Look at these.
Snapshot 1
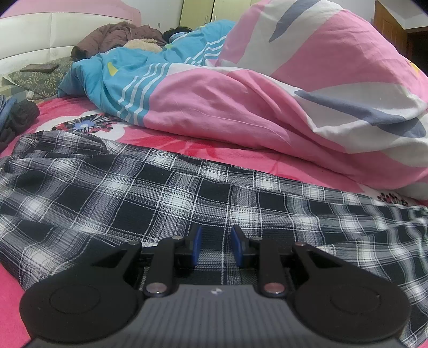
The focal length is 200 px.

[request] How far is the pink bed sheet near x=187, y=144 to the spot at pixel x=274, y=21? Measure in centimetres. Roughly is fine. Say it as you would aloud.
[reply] Twenty-nine centimetres
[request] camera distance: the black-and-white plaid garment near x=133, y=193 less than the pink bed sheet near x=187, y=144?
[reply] Yep
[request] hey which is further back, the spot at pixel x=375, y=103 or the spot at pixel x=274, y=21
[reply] The spot at pixel x=274, y=21
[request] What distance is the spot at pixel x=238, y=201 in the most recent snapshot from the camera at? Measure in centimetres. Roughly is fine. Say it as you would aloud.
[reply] Twenty centimetres
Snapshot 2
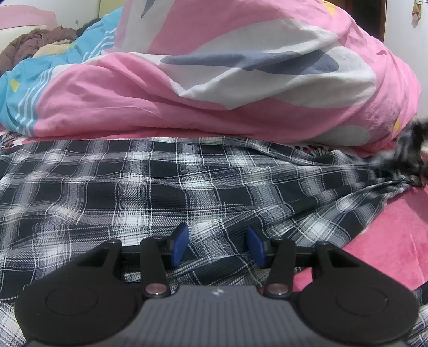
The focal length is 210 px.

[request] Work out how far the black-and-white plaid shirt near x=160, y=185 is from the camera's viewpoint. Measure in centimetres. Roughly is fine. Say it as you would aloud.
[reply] Nineteen centimetres
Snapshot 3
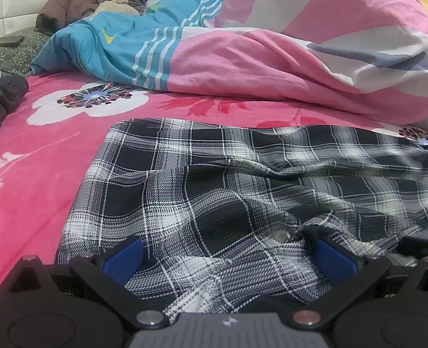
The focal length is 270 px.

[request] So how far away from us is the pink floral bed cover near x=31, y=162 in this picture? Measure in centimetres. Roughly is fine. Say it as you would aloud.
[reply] Twenty-four centimetres
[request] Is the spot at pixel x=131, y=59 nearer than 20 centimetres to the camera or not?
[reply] Nope
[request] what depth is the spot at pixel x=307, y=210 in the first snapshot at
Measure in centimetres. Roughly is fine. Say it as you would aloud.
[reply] Twenty centimetres
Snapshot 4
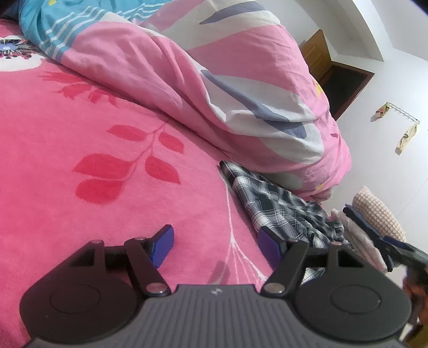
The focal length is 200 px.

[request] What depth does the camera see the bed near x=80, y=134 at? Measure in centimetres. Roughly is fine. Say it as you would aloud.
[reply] Sixteen centimetres
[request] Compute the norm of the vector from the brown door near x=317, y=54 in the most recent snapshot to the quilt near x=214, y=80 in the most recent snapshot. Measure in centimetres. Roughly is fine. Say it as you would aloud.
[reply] Two hundred fifty-four centimetres
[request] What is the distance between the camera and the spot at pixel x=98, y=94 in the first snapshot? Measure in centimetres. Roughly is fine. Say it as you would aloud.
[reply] Thirty-seven centimetres
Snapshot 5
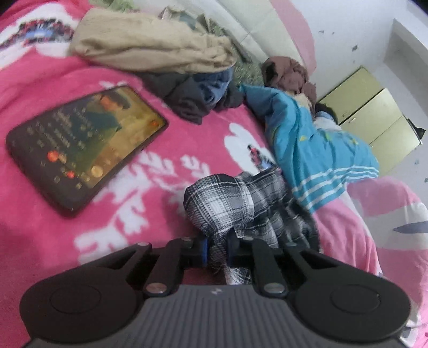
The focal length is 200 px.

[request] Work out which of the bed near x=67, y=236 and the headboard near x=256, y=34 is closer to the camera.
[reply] The bed
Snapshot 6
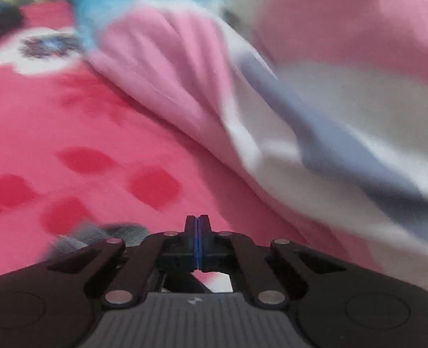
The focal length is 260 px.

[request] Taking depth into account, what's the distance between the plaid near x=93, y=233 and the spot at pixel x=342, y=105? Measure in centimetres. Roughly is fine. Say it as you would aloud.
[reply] Twenty-two centimetres
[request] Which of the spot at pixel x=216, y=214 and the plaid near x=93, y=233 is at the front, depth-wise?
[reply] The plaid near x=93, y=233
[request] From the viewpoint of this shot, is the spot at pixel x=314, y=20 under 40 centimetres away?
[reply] Yep
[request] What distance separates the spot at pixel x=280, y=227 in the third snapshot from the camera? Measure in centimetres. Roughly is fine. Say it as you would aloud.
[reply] Fifteen centimetres
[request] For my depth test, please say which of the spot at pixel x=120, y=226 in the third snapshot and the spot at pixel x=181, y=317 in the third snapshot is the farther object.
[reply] The spot at pixel x=120, y=226 in the third snapshot
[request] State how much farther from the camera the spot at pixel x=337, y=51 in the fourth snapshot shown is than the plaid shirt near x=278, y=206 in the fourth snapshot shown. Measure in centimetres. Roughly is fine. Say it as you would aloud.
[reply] One hundred seventy-four centimetres
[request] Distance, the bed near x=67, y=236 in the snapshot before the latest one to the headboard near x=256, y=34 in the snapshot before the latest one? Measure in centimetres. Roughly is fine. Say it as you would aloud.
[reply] One hundred centimetres
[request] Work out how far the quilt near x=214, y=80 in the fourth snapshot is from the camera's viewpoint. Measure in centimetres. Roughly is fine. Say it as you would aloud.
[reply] Thirty-two centimetres
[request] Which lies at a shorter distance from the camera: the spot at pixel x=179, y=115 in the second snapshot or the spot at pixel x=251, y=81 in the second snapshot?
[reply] The spot at pixel x=251, y=81 in the second snapshot
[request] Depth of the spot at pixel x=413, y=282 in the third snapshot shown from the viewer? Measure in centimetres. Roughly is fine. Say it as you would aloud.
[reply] Six centimetres
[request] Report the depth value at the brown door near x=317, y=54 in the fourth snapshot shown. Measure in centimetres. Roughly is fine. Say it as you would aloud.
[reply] One hundred ninety-one centimetres
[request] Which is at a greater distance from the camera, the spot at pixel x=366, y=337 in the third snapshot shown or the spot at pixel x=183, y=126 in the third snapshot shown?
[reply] The spot at pixel x=183, y=126 in the third snapshot shown
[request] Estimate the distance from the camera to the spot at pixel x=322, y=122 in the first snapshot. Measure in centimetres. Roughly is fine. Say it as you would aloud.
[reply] Twenty-five centimetres
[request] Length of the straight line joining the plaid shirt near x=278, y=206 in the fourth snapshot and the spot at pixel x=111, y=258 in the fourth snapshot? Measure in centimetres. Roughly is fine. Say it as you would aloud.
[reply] Thirty-one centimetres
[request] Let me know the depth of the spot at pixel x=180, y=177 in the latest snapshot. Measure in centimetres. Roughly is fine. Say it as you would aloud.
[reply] Twenty-eight centimetres
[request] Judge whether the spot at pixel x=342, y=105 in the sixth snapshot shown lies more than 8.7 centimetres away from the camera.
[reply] Yep
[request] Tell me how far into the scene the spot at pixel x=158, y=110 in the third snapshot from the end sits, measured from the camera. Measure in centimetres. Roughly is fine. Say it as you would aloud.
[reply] Thirty-two centimetres
